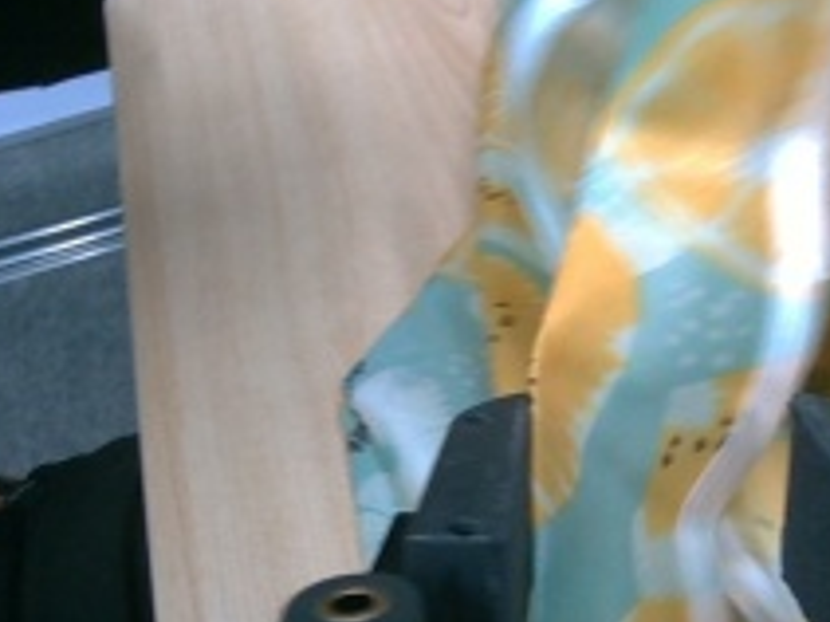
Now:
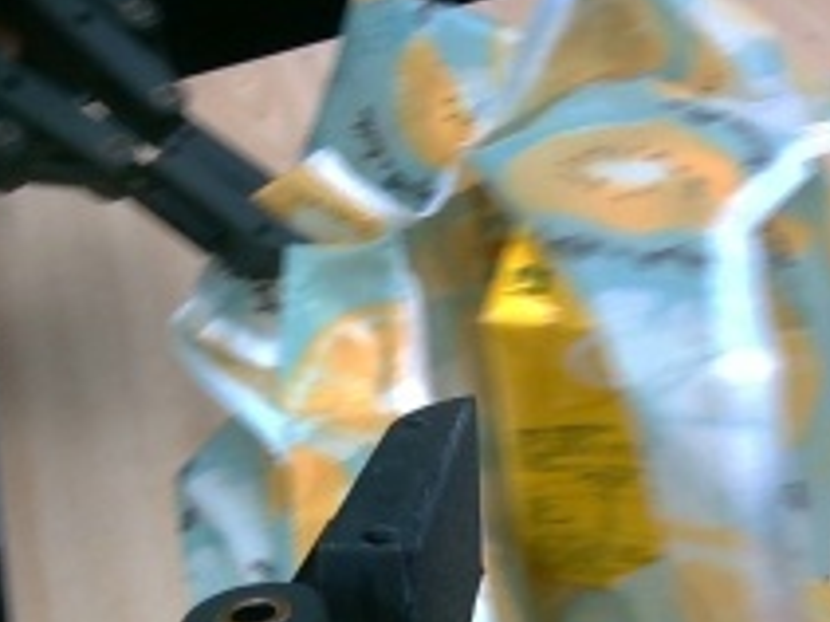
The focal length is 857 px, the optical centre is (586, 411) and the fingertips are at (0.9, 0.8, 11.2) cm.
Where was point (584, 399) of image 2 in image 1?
out of view
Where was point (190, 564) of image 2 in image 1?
[359, 493]
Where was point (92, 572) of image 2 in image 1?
[241, 491]
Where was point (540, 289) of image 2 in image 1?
out of view
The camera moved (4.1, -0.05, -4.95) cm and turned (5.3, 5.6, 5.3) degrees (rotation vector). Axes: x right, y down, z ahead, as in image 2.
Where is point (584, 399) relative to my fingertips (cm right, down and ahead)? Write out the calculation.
Match in image 1: out of view, so can't triangulate
Depth ~ 15.9 cm
Right of the camera = (x - centre x) * depth / focal length = (584 - 586) * 15.9 / 857 = 0.0 cm
Down from the camera = (y - centre y) * depth / focal length = (399 - 411) * 15.9 / 857 = -0.2 cm
From the fingertips = (right, down, depth) - fingertips = (0.0, -0.2, 15.9) - (0.9, 0.8, 11.2) = (-0.9, -1.0, 4.7) cm
If I closed now, would that point be between the fingertips? no
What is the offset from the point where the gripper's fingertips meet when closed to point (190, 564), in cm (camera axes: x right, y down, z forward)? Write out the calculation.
Match in image 1: (359, 493)
Lens distortion: small
Without the rotation = (359, 493) rotated by (-5.3, -5.6, -5.3) degrees = (275, 604)
Disparity in x = 275 - 190 = 85 px
Pixels from centre = 275 - 586 = -311 px
Depth = (focal length * move right - pixels from centre * move ahead) / disparity = (857 * 4.1 - (-311) * (-4.95)) / 85 = (3513.7 - 1539.45) / 85 = 1974.25 / 85 = 23.2 cm
Right of the camera = (x - centre x) * depth / focal length = (190 - 586) * 23.2 / 857 = -10.7 cm
Down from the camera = (y - centre y) * depth / focal length = (564 - 411) * 23.2 / 857 = 4.1 cm
From the fingertips = (right, down, depth) - fingertips = (-10.7, 4.1, 23.2) - (0.9, 0.8, 11.2) = (-11.6, 3.3, 12.0) cm
If I closed now, would that point be between the fingertips? no
